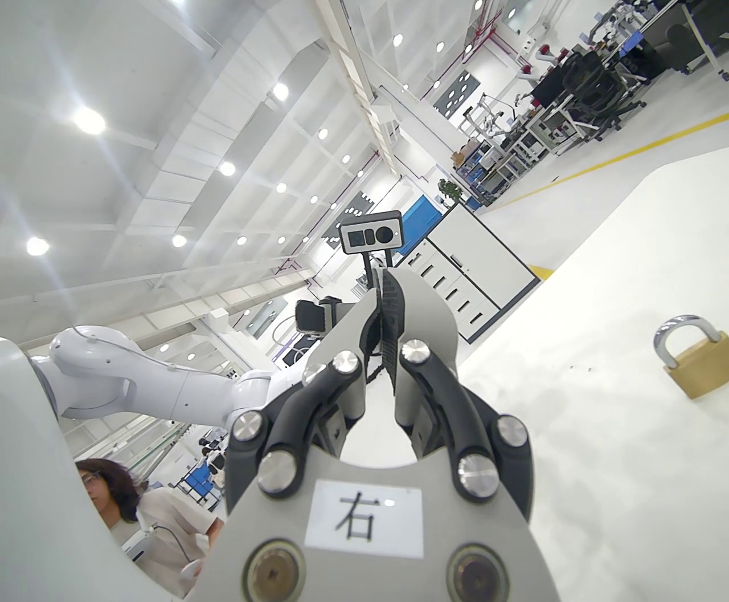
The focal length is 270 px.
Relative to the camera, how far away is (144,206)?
3.23m

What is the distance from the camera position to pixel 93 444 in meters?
3.91

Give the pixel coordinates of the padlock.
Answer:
[691, 365]

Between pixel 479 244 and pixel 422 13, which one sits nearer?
pixel 479 244

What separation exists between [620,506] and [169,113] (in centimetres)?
421.7

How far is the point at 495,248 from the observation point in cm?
216.0

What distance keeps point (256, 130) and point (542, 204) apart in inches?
168.80

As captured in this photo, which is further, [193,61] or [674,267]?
[193,61]

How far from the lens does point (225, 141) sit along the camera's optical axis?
3518mm

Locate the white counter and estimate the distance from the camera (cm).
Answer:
(570, 455), 22.5 cm

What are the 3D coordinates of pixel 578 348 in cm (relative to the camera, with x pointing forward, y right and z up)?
(30.9, 23.9, -7.2)

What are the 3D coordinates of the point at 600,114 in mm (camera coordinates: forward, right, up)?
(3730, 3292, 2472)

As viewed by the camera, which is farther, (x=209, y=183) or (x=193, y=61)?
(x=209, y=183)

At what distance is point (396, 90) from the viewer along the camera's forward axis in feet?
17.66

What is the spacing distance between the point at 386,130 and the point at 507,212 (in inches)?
126.91

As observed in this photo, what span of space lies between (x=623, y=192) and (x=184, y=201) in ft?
16.16

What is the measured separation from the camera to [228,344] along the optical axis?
5.08 metres

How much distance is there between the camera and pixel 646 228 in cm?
34.6

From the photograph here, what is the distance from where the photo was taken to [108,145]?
2593 millimetres
